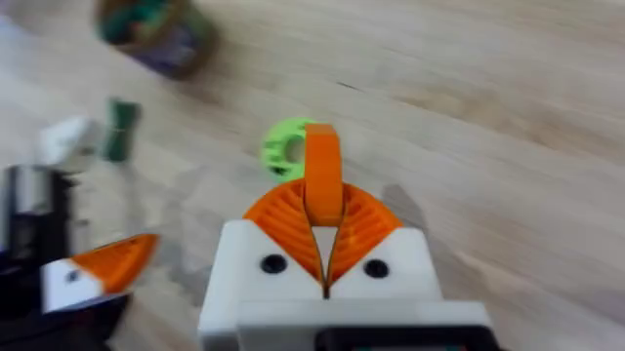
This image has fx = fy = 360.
Please verify whether the lens is less than 10 inches from the green vegetable at (x=120, y=129). Return a boolean. Answer: False
What's the distance from my viewpoint to the spot at (x=77, y=64)? Answer: About 26.0 inches
whats closer to the camera the spot at (x=522, y=329) or the spot at (x=356, y=303) Answer: The spot at (x=356, y=303)
From this vantage point, how far off is the spot at (x=456, y=43)? Answer: About 17.9 inches
Which is nearer to us in this shot, the spot at (x=395, y=124) or the spot at (x=46, y=111)? Answer: The spot at (x=395, y=124)
